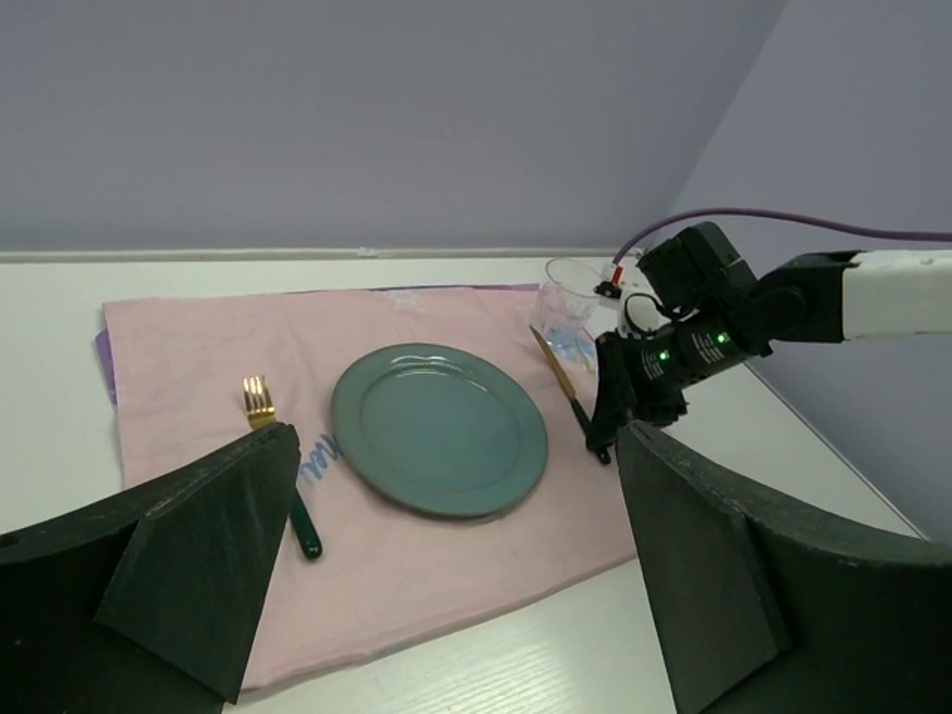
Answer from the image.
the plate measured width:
22.1 cm.
